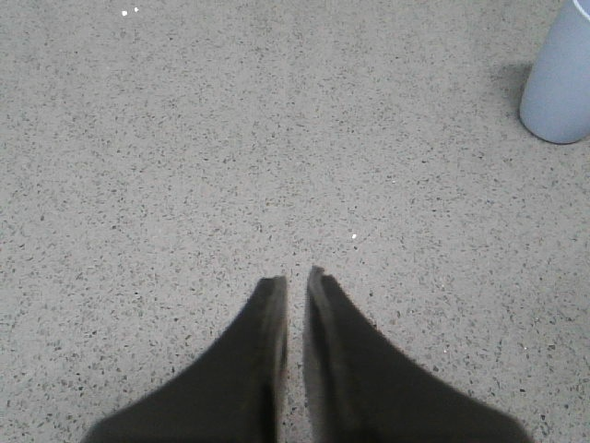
Query: At what distance from the camera does the spot at pixel x=344, y=397 appear? Say it as you would aloud.
Result: Seven centimetres
Query: depth of the spot at pixel x=75, y=232
Say it as you would aloud.
Result: Thirty centimetres
Query: Which of these two is further from the camera: the spot at pixel x=356, y=126, the spot at pixel x=283, y=20?
Result: The spot at pixel x=283, y=20
Query: The spot at pixel x=75, y=232 to the spot at pixel x=344, y=397, how far? Say it as you would aloud.
Result: Twenty-eight centimetres
Query: depth of the spot at pixel x=425, y=413
Say it as you would aloud.
Result: Six centimetres
Query: Measure the straight-line distance from the spot at pixel x=432, y=388 to the spot at pixel x=356, y=126. Say it as you would aloud.
Result: Thirty-one centimetres
